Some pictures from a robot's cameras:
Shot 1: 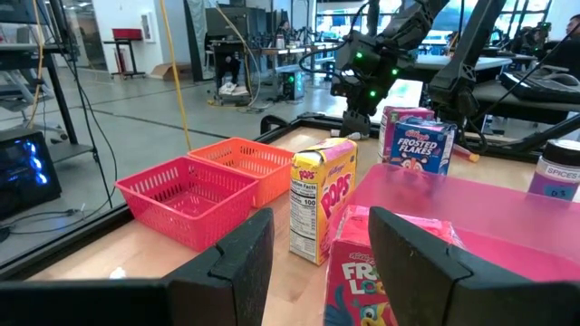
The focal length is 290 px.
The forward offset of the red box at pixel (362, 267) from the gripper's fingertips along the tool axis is 4.7 cm.
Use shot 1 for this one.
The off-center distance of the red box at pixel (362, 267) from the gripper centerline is 3.2 cm right.
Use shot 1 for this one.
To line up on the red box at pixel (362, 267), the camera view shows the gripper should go down.
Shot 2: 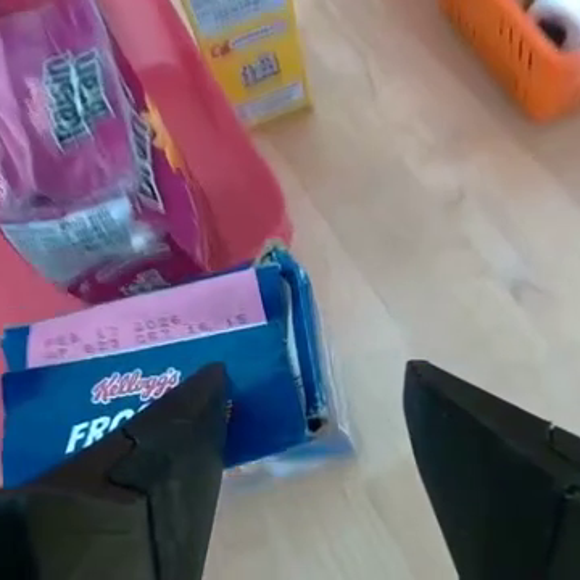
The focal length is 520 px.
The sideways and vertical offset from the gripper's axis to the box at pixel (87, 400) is 4.6 cm left and 0.2 cm down.
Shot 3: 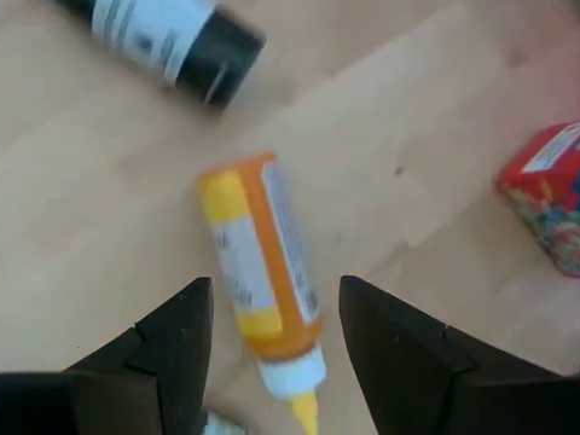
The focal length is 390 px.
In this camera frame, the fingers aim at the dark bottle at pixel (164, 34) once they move up.
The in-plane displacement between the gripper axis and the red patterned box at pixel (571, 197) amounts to 13.1 cm right and 0.9 cm up.
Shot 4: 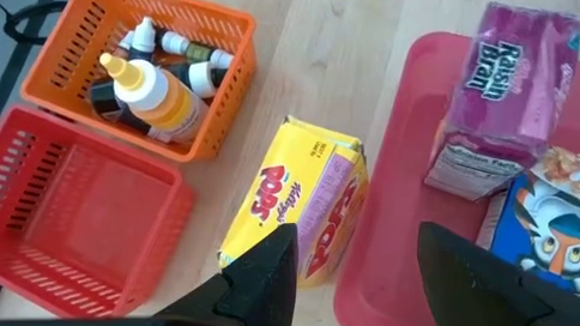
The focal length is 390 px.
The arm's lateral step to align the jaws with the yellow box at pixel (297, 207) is 1.9 cm left.
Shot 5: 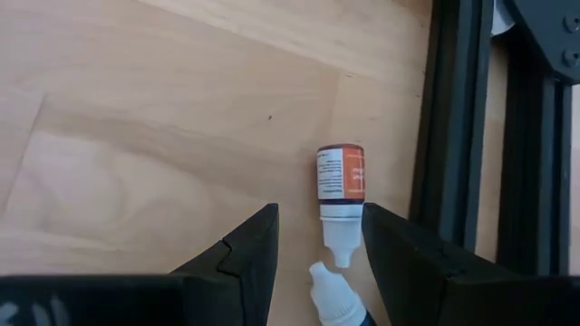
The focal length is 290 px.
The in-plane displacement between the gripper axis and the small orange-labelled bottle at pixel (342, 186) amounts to 0.9 cm right and 0.7 cm up.
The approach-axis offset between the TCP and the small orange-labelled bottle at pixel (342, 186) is 0.9 cm.
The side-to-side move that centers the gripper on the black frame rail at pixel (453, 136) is 6.3 cm right.
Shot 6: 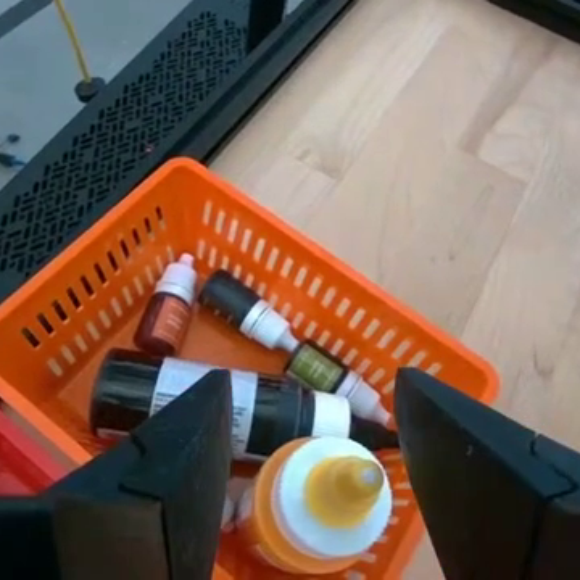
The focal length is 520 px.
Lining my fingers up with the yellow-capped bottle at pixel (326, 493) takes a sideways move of 0.4 cm right.
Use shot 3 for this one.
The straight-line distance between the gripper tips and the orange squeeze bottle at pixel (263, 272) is 3.1 cm.
